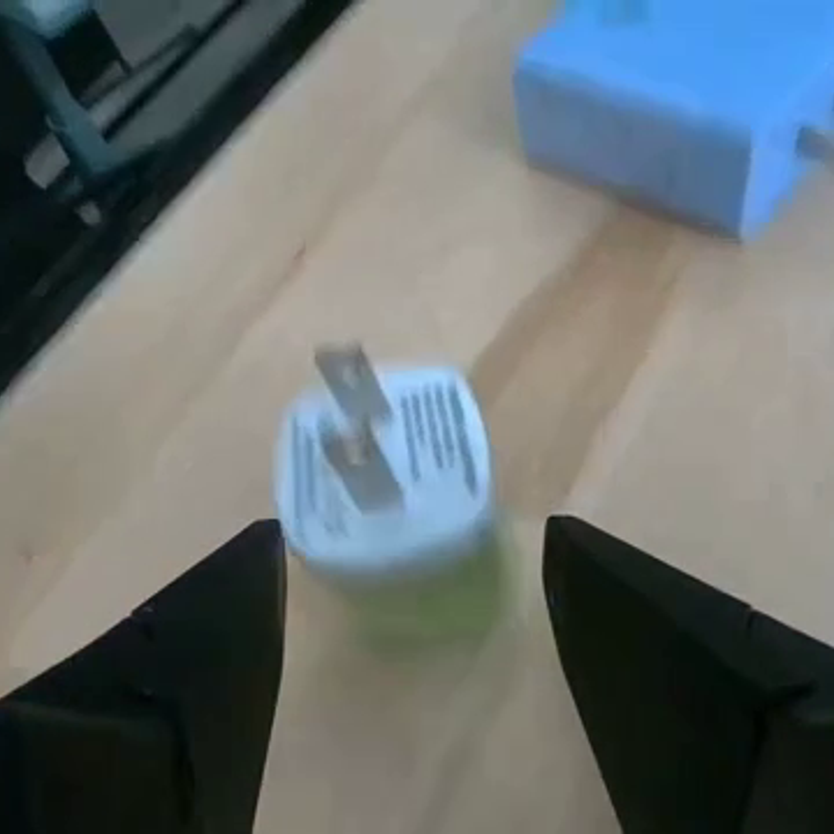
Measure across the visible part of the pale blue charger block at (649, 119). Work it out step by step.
Actual size ≈ 6.2 cm
Edge pixels: (517, 119), (832, 119)
Size in pixels = 832 − 517 = 315 px
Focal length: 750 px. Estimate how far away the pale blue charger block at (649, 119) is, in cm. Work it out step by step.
Depth = focal length × actual size / size in pixels = 750 × 6.2 / 315 = 14.8 cm
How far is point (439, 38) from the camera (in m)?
0.220
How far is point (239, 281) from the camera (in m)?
0.187
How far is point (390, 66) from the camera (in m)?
0.218
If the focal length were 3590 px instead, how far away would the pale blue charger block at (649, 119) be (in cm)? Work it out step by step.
Depth = focal length × actual size / size in pixels = 3590 × 6.2 / 315 = 70.7 cm
